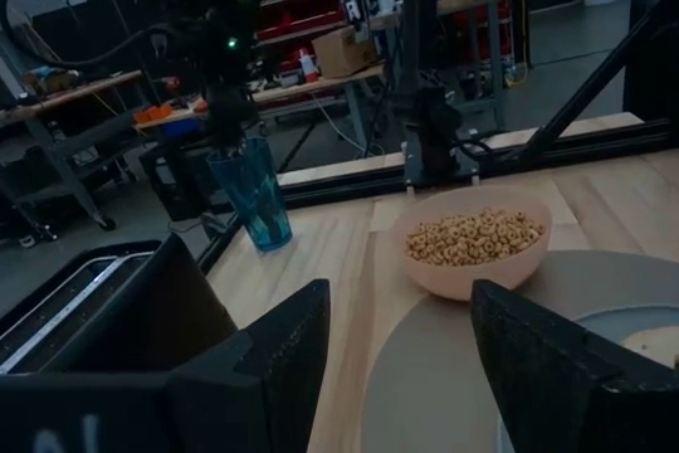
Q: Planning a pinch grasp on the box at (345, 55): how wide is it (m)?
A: Approx. 0.27 meters
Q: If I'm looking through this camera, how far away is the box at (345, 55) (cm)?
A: Approx. 256 centimeters
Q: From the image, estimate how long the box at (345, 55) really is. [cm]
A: Approx. 40 centimeters
